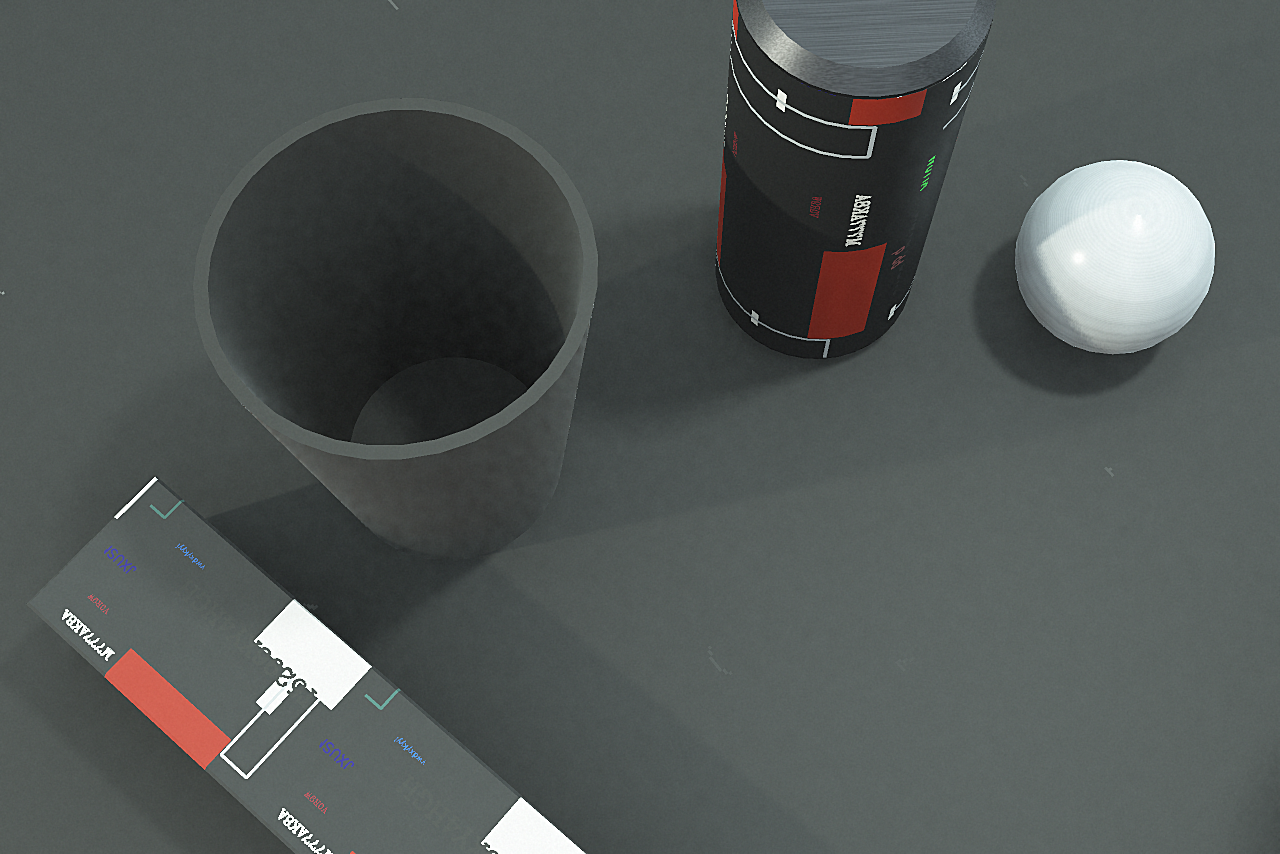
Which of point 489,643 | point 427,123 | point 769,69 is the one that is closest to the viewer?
point 769,69

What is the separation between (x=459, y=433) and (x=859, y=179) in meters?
0.103

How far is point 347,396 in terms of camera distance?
17.42 inches

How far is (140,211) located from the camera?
481mm

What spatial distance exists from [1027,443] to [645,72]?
0.152 m

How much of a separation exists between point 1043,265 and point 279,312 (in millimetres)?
188

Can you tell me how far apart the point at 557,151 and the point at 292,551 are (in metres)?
0.135

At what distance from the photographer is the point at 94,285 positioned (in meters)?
0.472

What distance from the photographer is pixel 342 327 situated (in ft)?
1.393

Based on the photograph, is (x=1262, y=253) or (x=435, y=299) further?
(x=1262, y=253)

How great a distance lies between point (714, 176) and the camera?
48.3 cm

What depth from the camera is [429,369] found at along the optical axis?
45.7cm

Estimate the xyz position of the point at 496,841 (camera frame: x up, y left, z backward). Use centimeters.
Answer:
(-9.1, 3.2, -38.0)

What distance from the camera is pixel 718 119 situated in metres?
0.490

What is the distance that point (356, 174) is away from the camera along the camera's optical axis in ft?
1.264

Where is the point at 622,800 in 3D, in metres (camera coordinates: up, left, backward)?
(-0.091, 0.004, -0.418)

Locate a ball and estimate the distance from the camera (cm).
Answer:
(1115, 257), 42.1 cm

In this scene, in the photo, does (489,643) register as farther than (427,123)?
Yes
